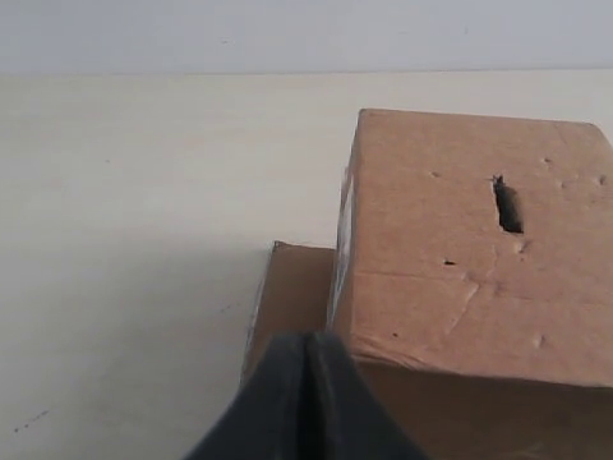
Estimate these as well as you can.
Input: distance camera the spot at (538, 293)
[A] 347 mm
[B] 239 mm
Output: [B]
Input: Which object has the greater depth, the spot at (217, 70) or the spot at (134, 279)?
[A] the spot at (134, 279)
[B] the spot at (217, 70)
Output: [B]
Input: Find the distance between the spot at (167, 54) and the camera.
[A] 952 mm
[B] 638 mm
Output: [B]
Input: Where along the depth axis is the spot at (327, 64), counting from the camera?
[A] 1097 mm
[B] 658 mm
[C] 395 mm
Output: [B]
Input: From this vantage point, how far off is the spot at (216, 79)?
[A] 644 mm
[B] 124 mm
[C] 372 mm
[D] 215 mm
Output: [A]
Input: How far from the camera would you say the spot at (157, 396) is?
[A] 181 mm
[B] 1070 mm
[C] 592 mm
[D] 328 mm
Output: [D]
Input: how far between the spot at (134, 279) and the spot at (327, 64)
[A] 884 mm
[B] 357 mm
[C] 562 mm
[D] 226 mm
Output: [B]
